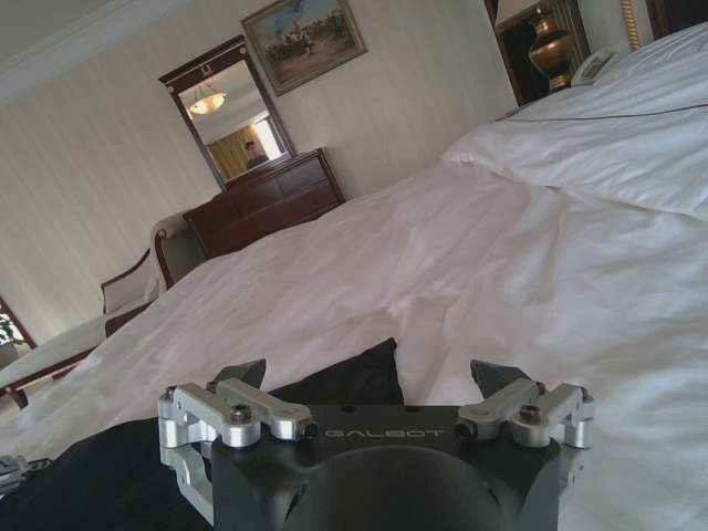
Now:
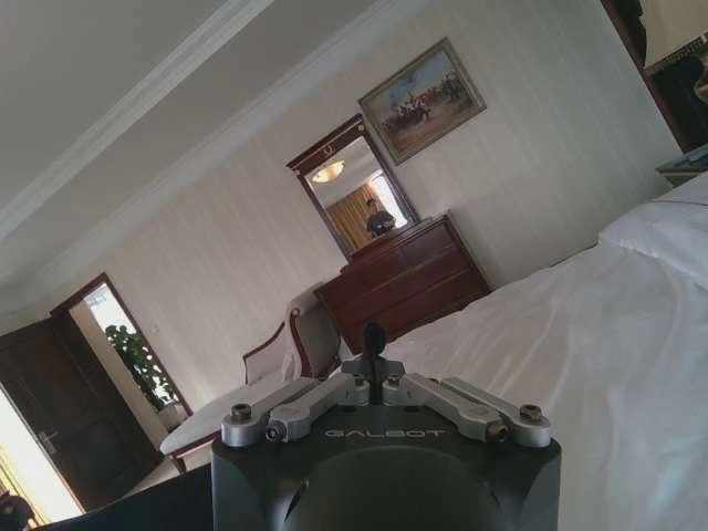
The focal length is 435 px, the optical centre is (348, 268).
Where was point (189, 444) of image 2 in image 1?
[32, 374]
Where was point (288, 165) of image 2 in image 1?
[160, 79]
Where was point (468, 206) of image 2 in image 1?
[343, 145]
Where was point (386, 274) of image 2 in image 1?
[259, 203]
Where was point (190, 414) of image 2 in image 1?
[34, 347]
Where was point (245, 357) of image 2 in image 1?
[103, 286]
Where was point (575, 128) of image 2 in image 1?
[442, 84]
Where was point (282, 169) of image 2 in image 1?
[153, 83]
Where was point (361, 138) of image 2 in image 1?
[242, 62]
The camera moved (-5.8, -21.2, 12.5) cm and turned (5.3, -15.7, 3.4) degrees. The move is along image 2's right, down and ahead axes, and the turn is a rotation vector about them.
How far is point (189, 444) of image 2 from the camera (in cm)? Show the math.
Same point in image 1: (32, 374)
Lens distortion: small
With the camera's turn undone = (32, 374) rotated by (-5.3, 15.7, -3.4) degrees = (188, 413)
Shift in y = 413 - 444 = -31 px
Pixels from centre = 413 - 268 = 145 px
Depth = (focal length * move down - pixels from centre * move ahead) / shift = (435 * (-21.2) - 145 * 12.5) / (-31) = (-9222 - 1812.5) / (-31) = -11034.5 / (-31) = 356.0 cm
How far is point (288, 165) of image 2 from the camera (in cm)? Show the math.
Same point in image 1: (160, 79)
Lens distortion: small
With the camera's turn undone = (160, 79) rotated by (-5.3, 15.7, -3.4) degrees = (285, 144)
Shift in y = 144 - 165 = -21 px
Pixels from centre = 144 - 268 = -124 px
Depth = (focal length * move down - pixels from centre * move ahead) / shift = (435 * (-21.2) - (-124) * 12.5) / (-21) = (-9222 - (-1550)) / (-21) = -7672 / (-21) = 365.3 cm
